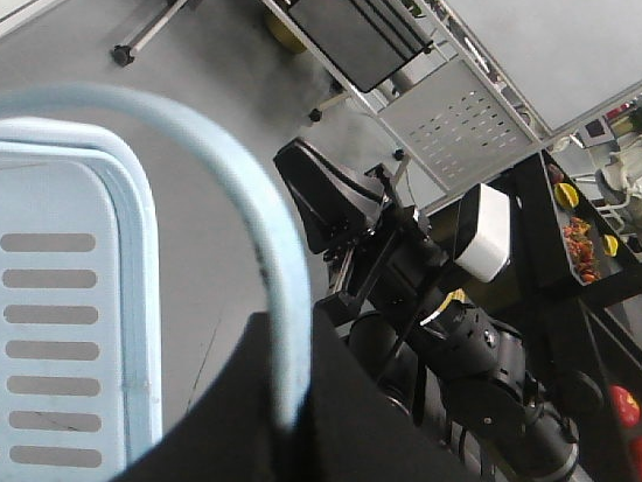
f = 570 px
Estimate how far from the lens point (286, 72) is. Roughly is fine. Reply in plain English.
I'd estimate 2.6 meters.

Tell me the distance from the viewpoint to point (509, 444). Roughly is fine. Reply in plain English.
The depth is 0.4 meters.

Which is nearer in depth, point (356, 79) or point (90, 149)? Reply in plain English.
Point (90, 149), I think.

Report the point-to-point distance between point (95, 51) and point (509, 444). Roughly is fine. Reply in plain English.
It's about 1.7 meters.

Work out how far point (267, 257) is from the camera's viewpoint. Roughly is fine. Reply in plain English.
Somewhere near 0.1 meters.

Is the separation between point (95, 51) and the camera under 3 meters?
yep

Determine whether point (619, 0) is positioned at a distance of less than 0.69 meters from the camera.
nope

